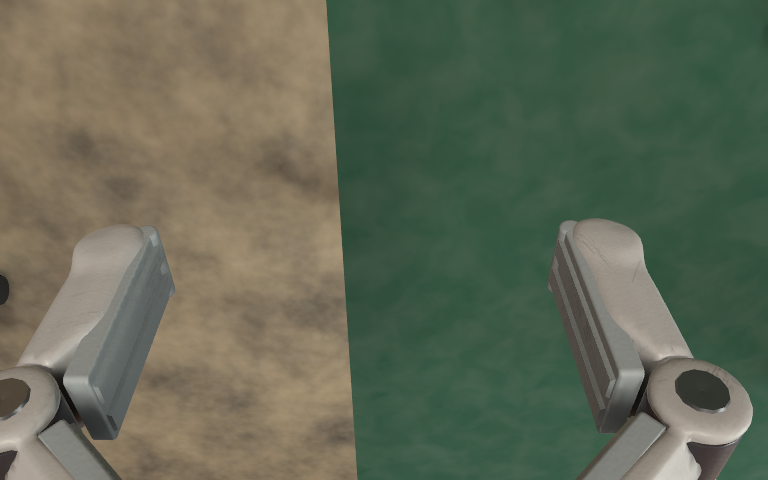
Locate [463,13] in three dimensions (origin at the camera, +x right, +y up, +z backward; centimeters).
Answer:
(6.5, 18.4, -53.1)

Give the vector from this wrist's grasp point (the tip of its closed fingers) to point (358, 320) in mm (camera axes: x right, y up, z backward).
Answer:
(-26, -92, -646)

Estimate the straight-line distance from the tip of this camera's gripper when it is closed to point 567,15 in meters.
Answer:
0.478

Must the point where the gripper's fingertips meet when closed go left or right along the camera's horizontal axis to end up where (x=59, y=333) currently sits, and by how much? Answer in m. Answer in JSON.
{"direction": "left", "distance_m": 0.043}

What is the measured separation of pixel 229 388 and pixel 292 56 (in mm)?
1175

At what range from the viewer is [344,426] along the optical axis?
2.253 metres

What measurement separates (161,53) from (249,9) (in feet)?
0.714

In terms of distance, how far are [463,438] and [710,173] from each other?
1.627 ft

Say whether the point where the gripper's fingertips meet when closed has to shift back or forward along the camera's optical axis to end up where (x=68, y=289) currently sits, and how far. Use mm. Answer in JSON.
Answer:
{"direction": "back", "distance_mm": 18}

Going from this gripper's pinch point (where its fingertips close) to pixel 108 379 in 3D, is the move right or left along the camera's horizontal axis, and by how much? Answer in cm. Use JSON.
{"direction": "left", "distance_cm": 3.5}

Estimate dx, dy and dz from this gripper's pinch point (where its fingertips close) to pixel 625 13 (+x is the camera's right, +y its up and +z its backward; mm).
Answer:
(201, 186, -412)

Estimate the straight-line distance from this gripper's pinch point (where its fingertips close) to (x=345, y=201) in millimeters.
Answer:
536

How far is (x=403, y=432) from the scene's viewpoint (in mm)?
915

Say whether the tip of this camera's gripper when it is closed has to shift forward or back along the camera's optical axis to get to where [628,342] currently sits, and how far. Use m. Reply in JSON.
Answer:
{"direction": "back", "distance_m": 0.027}

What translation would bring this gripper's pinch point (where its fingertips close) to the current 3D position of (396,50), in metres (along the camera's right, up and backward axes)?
(0.015, 0.162, -0.431)

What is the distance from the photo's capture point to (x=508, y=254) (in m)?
0.701

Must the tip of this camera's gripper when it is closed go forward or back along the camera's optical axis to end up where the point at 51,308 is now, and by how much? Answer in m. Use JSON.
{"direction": "back", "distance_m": 0.020}

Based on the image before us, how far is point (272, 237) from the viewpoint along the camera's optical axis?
1.702 meters

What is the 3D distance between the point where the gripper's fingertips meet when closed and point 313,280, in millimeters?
1697

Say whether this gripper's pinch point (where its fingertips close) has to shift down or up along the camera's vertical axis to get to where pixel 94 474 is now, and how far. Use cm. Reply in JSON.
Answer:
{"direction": "down", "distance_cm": 2.6}
